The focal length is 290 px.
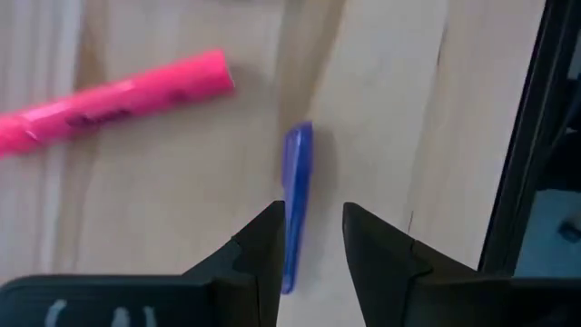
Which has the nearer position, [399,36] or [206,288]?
[206,288]

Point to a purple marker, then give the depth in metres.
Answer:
(295,204), 0.142 metres

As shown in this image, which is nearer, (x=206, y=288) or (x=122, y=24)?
(x=206, y=288)

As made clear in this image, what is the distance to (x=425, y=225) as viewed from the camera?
158 mm

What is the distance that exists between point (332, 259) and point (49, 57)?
0.552 ft

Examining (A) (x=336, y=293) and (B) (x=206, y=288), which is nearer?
(B) (x=206, y=288)

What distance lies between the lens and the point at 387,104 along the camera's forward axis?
148mm

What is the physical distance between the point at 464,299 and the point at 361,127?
112mm

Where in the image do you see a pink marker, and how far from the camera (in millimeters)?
(109, 105), 128 millimeters

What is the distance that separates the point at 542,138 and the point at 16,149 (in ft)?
0.850

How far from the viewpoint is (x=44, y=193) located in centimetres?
14.2

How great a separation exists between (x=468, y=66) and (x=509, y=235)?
3.73 inches

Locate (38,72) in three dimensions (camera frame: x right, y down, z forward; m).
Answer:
(-0.118, -0.044, 0.135)

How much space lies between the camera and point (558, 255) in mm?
164

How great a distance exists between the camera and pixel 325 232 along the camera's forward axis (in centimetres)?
15.4

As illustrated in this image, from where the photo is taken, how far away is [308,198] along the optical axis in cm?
15.0

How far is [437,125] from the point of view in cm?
15.1

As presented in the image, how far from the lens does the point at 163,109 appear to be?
141mm

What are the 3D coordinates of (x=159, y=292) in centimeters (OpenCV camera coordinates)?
(-1.6, 1.5, 3.4)
